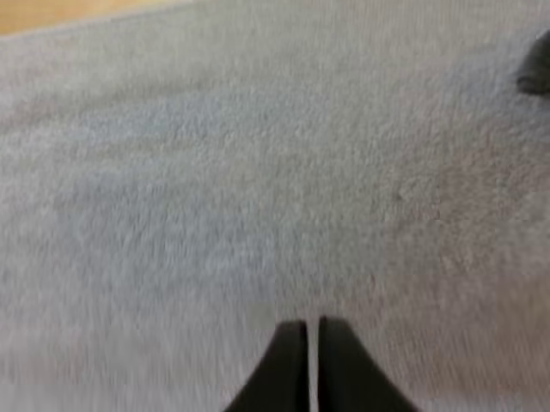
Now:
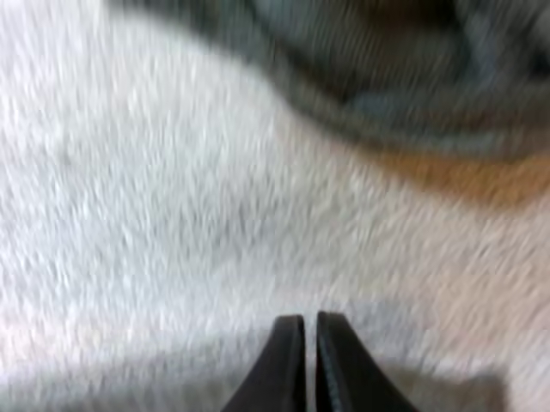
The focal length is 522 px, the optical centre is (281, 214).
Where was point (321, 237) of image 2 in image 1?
out of view
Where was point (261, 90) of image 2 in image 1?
out of view
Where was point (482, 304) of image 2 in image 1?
out of view
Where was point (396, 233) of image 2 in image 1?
out of view
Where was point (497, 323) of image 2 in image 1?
out of view
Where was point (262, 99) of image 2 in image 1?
out of view
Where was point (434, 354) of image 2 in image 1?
out of view
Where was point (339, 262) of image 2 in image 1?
out of view
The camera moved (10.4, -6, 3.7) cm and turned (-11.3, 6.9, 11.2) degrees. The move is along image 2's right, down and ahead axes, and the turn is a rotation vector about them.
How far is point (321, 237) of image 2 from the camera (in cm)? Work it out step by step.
Match in image 1: out of view, so can't triangulate
Depth ≈ 16.5 cm
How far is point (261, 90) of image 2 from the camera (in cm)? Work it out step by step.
Match in image 1: out of view, so can't triangulate
Depth ≈ 16.8 cm
